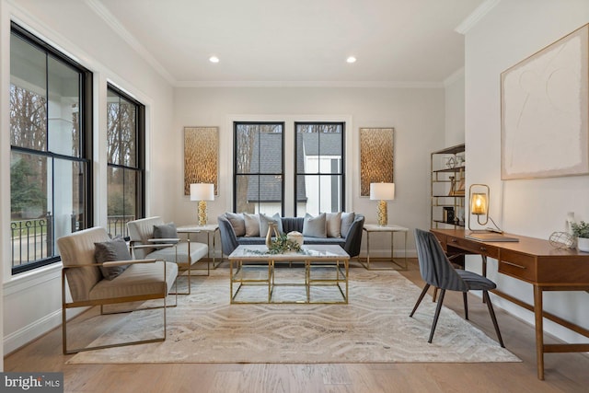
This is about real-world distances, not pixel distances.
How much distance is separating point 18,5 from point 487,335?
4.54 m

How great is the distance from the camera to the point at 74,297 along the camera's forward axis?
246cm

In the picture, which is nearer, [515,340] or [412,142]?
[515,340]

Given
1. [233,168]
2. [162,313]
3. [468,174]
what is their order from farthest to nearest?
[233,168] > [468,174] > [162,313]

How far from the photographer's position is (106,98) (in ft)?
11.8

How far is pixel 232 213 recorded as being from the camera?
5.25 m

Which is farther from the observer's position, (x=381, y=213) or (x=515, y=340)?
(x=381, y=213)

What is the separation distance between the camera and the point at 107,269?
2.62 meters

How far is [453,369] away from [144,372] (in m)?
2.10

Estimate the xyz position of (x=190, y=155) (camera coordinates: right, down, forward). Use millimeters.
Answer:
(-1824, -723, 5582)

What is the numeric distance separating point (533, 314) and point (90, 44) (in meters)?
5.00

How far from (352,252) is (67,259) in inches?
139

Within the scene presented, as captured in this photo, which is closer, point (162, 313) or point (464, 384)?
point (464, 384)

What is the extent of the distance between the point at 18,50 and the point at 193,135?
9.94 ft

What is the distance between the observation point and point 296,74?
5195mm

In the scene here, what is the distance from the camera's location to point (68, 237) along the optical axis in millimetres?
2471

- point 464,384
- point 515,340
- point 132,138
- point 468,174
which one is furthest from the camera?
point 132,138

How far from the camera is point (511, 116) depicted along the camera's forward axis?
3.04m

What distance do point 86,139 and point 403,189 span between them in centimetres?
475

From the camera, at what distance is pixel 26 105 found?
8.77 feet

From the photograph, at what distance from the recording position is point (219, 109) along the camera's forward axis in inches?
221

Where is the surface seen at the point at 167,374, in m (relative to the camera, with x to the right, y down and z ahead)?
(-0.85, 1.18, 2.13)

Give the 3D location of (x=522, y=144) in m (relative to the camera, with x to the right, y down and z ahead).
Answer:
(2.08, -0.47, 2.92)
